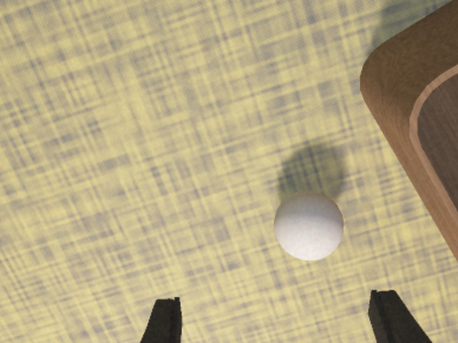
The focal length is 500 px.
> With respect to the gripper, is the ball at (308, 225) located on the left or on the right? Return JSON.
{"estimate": "right"}
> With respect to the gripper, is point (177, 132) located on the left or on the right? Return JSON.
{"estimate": "left"}
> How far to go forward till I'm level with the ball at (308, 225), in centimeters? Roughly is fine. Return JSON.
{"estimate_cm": 11}
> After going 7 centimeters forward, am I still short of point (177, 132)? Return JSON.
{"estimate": true}
